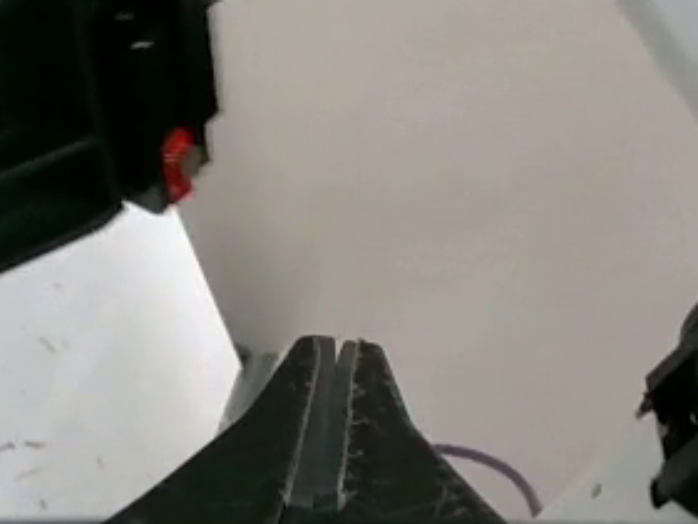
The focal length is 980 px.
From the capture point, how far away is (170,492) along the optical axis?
8.8 cm

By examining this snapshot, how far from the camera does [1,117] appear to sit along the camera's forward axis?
0.662 ft

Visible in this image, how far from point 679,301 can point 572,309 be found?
75 millimetres

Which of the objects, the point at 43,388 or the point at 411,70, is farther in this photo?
the point at 411,70

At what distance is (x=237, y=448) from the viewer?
0.10m

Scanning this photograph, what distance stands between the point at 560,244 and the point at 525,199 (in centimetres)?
4.3

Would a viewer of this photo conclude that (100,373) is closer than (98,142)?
No

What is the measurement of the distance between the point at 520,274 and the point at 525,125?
11.5 centimetres

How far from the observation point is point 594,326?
702 millimetres

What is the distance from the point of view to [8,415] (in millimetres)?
413

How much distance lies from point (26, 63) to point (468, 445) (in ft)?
2.08

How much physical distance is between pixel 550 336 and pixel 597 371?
0.05 meters

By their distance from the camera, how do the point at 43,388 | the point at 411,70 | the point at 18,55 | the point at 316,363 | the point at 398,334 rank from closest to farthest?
the point at 316,363 < the point at 18,55 < the point at 43,388 < the point at 411,70 < the point at 398,334

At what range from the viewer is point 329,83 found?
2.088ft

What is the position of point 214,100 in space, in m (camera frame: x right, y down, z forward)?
(-0.031, -0.038, 0.228)

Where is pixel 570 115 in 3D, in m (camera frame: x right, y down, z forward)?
(0.142, -0.094, 0.622)

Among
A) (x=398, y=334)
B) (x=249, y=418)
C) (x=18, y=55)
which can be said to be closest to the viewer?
(x=249, y=418)

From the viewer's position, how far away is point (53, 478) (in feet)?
1.43

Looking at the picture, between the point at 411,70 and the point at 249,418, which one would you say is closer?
the point at 249,418

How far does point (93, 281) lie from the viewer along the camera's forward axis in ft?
1.63

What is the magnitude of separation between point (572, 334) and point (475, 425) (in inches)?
4.59

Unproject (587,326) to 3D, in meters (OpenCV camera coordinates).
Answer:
(0.173, 0.047, 0.703)

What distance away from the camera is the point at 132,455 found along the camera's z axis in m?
0.51
